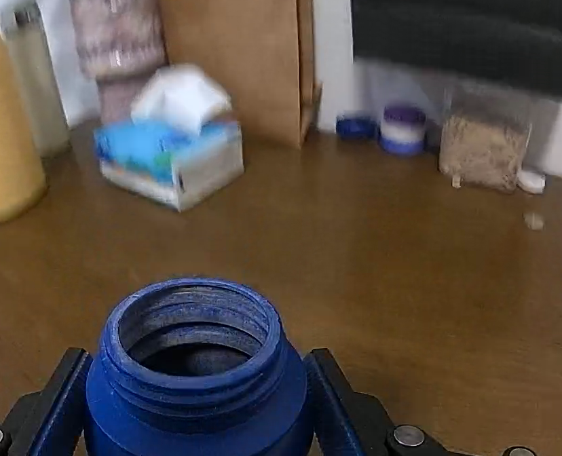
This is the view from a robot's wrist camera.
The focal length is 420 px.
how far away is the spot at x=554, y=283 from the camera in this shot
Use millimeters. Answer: 299mm.
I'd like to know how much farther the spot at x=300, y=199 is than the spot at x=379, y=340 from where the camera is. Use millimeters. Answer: 146mm.
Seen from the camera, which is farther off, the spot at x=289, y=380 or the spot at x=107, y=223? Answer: The spot at x=107, y=223.
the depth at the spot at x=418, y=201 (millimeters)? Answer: 404mm.
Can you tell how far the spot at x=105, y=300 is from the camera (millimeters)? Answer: 289mm.
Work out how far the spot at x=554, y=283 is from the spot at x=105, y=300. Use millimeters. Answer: 368mm.
